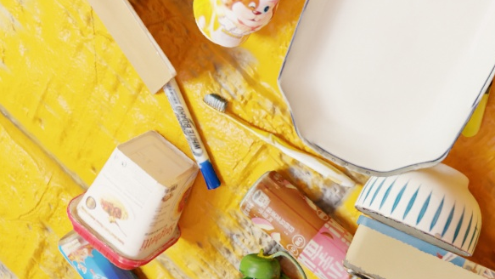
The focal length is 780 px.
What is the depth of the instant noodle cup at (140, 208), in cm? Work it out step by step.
Endpoints: (184, 152), (100, 252)
Physical size: about 15.1 cm
Size in the image = sqrt((184 - 100)^2 + (252 - 152)^2) = 131 px
Distance from the camera = focal length * physical size / size in the image = 780 * 15.1 / 131 = 89.9 cm
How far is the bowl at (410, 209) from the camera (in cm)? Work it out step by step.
Endpoints: (365, 184), (480, 233)
Physical size: about 11.5 cm
Size in the image = sqrt((480 - 365)^2 + (233 - 184)^2) = 125 px
Distance from the camera = focal length * physical size / size in the image = 780 * 11.5 / 125 = 71.8 cm
